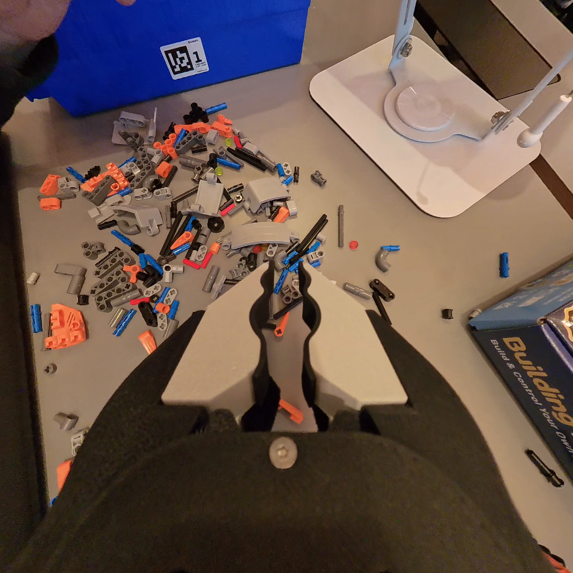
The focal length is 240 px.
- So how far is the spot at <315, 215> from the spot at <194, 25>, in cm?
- It's about 20.7 centimeters.
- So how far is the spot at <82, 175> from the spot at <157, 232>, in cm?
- It's about 10.8 centimeters.
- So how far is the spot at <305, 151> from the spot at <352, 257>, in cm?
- It's about 12.8 centimeters.
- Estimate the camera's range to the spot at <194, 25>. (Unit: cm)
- 22.2 centimeters, roughly.
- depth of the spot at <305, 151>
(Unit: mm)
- Around 257 millimeters.
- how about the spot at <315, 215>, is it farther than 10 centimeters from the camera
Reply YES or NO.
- YES
